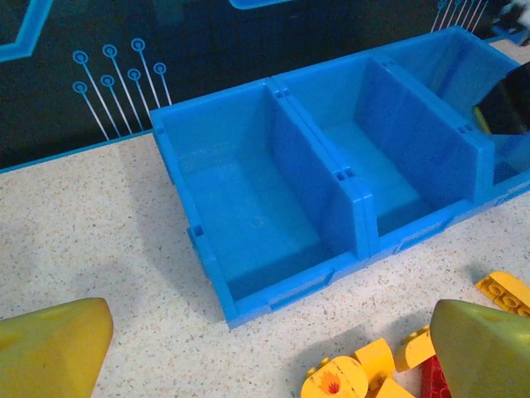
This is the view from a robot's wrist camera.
Prompt: What's the forward offset of the shallow blue plastic tray @ 313,172 from the fingertips along the tool axis? Measure in centimetres. A rough figure will do. Just the number.
Response: 26

Prompt: Operator check: the shallow blue plastic tray @ 313,172 left or right of TCP?
Response: right

